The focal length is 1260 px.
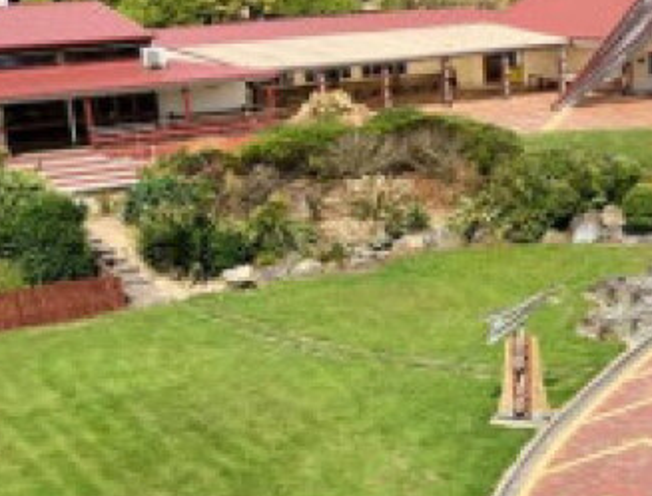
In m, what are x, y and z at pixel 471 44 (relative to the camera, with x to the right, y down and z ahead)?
(5.50, -7.69, 47.50)

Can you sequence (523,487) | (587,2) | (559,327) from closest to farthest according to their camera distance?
(523,487) < (559,327) < (587,2)

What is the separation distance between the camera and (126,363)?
82.5ft

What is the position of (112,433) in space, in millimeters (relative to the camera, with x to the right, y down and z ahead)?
(-3603, 3145, 21756)

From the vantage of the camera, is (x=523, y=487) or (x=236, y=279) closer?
(x=523, y=487)

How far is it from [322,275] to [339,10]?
3453cm

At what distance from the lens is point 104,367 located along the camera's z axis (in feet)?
82.0

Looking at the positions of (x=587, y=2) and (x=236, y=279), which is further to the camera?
(x=587, y=2)

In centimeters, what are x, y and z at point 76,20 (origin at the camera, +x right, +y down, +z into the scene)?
(-854, -782, 4419)

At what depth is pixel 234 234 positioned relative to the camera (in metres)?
31.7

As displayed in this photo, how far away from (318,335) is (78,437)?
19.9 feet

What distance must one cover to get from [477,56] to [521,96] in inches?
92.7

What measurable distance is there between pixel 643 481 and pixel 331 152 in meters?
19.2

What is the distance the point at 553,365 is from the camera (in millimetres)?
22980

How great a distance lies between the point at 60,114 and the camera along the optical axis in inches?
1590

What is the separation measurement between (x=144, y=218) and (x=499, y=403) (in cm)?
1378

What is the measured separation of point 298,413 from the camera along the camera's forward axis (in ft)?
71.8

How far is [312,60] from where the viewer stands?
44.2 meters

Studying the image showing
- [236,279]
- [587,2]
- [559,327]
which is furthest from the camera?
[587,2]

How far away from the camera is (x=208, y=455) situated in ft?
67.2

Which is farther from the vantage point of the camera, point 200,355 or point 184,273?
point 184,273

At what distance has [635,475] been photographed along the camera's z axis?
17.7 m

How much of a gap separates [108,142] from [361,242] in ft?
36.6
